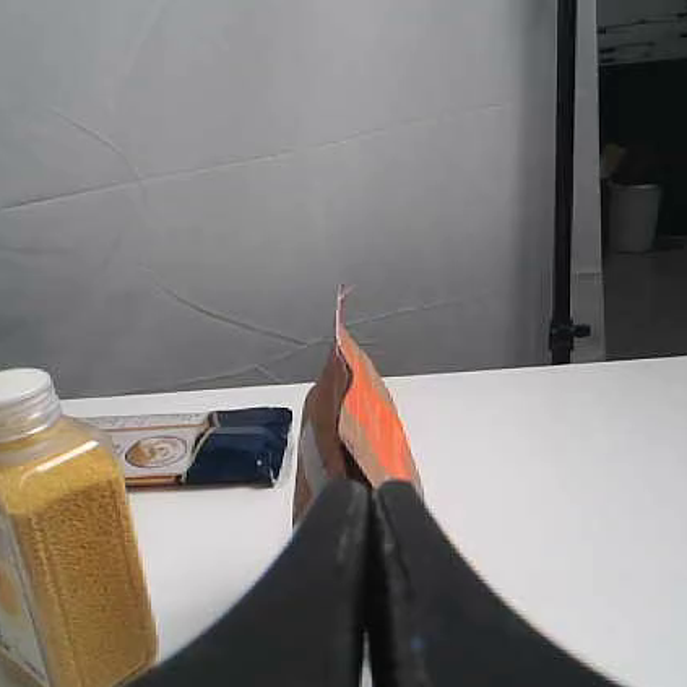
(1) Horizontally speaking, is the bottle at (x=31, y=481) right of the tool tip?
Solution: nope
(2) how much further does the gripper need to advance to be level with the bottle at (x=31, y=481)
(Unit: mm) A rough figure will do.
Solution: 208 mm forward.
